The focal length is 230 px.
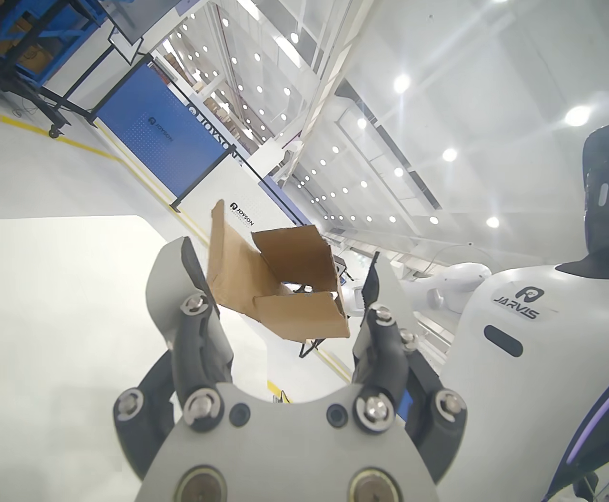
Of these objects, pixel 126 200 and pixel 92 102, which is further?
pixel 92 102

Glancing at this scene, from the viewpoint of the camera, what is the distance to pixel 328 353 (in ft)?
11.494

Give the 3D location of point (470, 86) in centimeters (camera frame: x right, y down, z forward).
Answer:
(249.6, -234.7, 294.3)

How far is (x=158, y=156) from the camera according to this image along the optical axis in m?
2.839

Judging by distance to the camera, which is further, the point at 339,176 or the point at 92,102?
the point at 339,176

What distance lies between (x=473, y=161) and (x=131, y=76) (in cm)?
532.4

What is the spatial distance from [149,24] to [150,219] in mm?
1772

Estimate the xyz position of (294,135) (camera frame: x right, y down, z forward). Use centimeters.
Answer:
(8.4, -325.9, 615.2)

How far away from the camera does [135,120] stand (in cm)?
274.2

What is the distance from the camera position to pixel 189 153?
285.5 cm

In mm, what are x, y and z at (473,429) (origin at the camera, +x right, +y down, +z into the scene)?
(275, 263, 316)

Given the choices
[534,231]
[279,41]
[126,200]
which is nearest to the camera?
[126,200]

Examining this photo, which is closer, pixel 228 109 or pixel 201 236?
pixel 201 236

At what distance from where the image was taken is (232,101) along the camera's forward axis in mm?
6682

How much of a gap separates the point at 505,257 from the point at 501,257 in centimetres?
5.9

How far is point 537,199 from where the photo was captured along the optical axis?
342.6cm

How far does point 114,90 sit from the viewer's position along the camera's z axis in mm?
2648

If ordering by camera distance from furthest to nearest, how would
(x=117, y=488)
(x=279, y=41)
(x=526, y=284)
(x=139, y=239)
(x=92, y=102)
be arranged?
(x=279, y=41) > (x=92, y=102) > (x=139, y=239) > (x=526, y=284) > (x=117, y=488)

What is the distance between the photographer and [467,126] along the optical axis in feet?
11.249

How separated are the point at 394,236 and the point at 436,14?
5.417 metres

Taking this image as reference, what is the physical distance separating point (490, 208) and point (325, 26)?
441.5 centimetres

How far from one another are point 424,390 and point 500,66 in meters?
4.241

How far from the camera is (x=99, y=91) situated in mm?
2543
